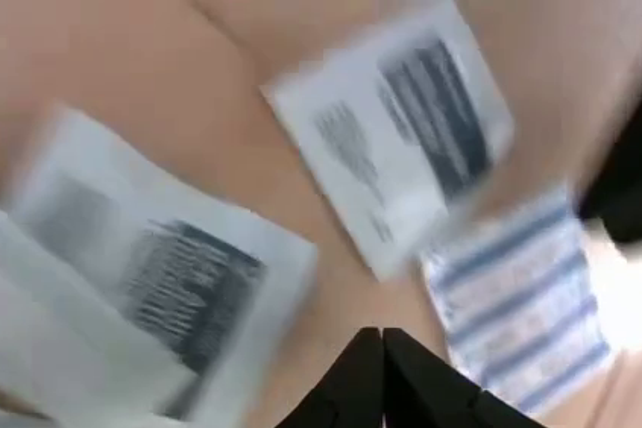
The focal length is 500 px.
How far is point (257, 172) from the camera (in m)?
0.102
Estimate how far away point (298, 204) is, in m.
0.107
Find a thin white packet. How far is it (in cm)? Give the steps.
Pixel: (393, 113)
Opposite edges: (354, 40), (461, 218)
Apparent size = sqrt((461 - 354)^2 + (218 - 40)^2) = 208 px
Actual size ≈ 5.0 cm
Depth = focal length * actual size / apparent size = 500 * 5.0 / 208 = 12.0 cm
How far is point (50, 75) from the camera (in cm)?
8.4
